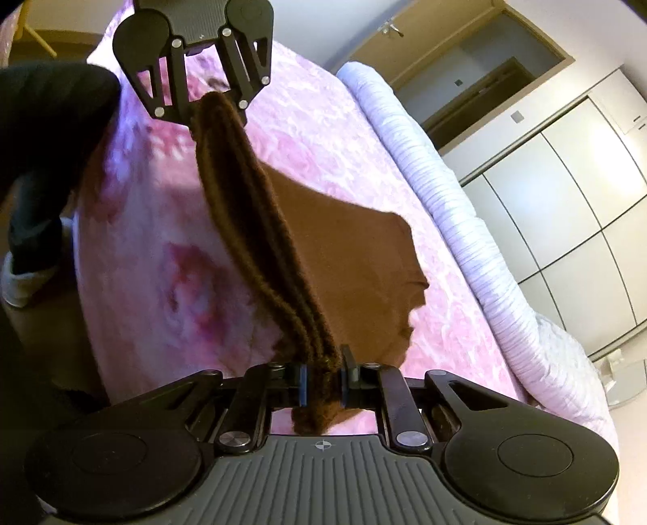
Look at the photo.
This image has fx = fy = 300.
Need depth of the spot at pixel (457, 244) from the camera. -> Around 817 mm
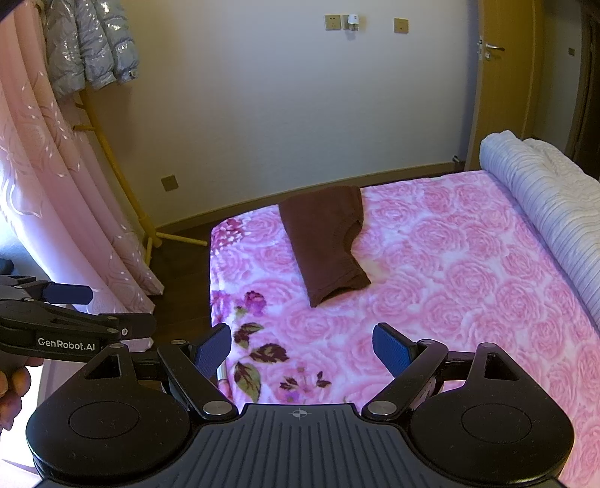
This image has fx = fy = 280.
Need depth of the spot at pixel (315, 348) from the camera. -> Around 462 mm
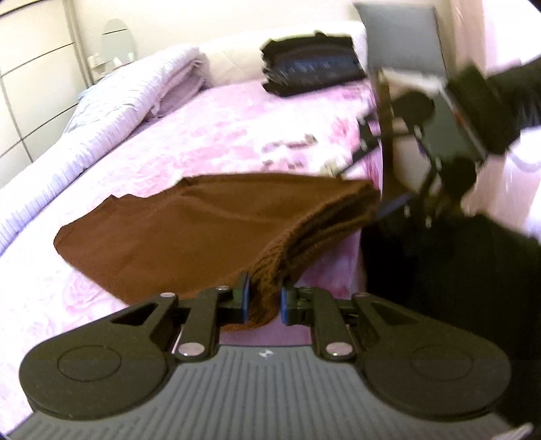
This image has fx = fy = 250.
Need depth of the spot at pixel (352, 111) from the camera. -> Around 546 mm
